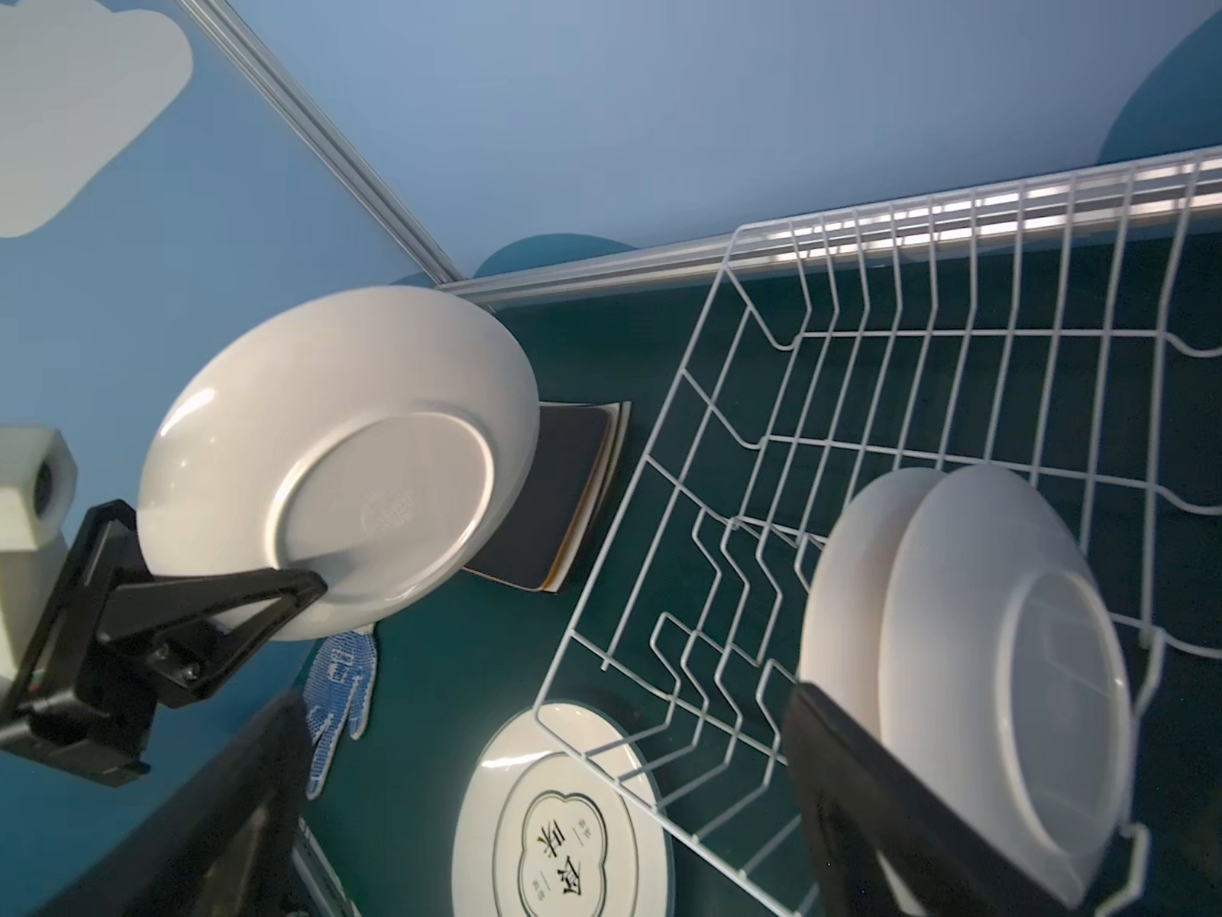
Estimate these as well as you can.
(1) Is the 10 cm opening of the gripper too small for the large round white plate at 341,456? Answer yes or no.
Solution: Yes.
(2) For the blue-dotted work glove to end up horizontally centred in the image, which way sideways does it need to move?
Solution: right
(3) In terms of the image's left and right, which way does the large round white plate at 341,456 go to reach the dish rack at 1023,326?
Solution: right
